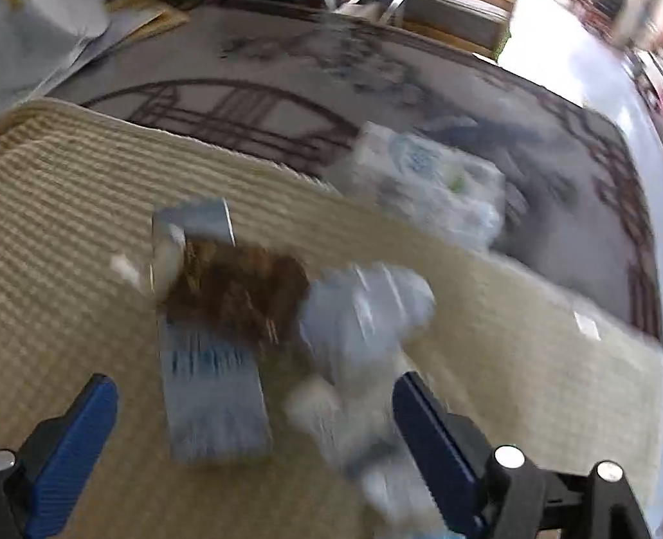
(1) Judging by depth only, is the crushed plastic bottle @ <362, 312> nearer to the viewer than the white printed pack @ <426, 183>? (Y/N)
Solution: Y
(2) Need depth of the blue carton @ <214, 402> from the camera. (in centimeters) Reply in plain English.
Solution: Around 17.1 centimetres.
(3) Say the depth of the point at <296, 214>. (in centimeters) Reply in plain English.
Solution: Close to 27.6 centimetres.
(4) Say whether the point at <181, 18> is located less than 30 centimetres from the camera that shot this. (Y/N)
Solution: N
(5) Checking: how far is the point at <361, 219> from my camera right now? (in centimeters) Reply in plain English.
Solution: 28.0 centimetres or so.
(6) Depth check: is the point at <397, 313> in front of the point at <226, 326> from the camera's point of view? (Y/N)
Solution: N
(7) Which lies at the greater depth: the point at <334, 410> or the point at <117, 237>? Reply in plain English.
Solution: Probably the point at <117, 237>.
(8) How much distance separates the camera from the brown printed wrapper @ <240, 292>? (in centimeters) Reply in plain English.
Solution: 16.5 centimetres from the camera.
